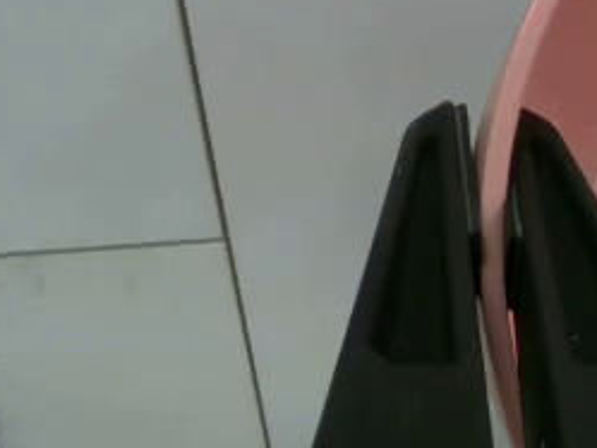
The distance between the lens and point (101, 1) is 26.9 cm.
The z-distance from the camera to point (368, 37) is 27.1 cm.
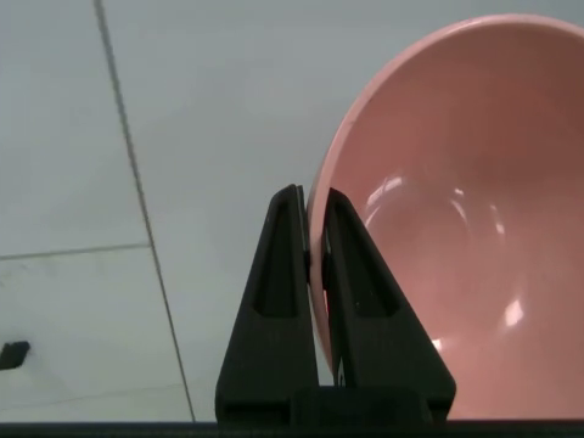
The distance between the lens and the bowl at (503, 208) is 16.9 cm.
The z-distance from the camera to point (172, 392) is 43.2 cm.
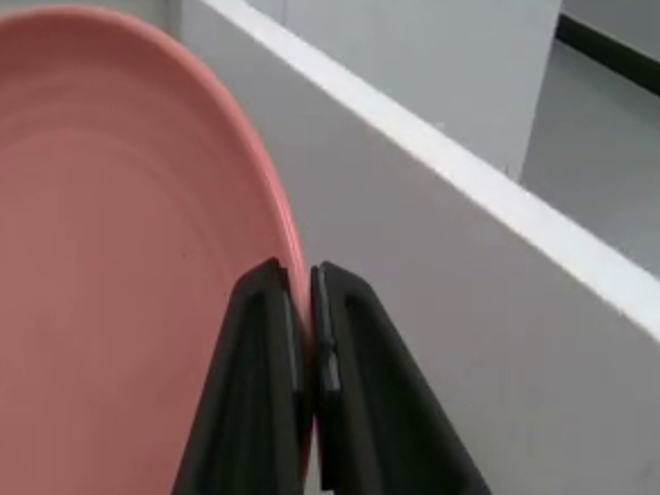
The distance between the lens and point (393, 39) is 106.4 cm.
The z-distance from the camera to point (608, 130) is 183.3 cm.
